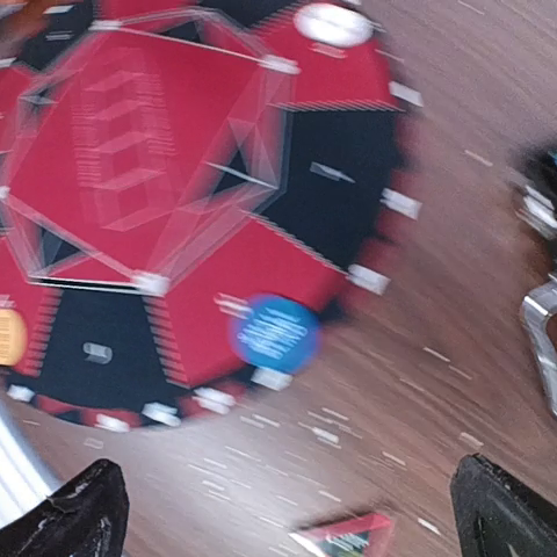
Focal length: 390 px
Q: Which would be the incorrect pick if the instruction was 'take the one on the right in this view', the orange disc at pixel (2, 335) or the blue disc at pixel (275, 333)?
A: the orange disc
Q: If the orange disc at pixel (2, 335) were pushed a little toward the right edge of the frame, would it get farther from the centre?
A: no
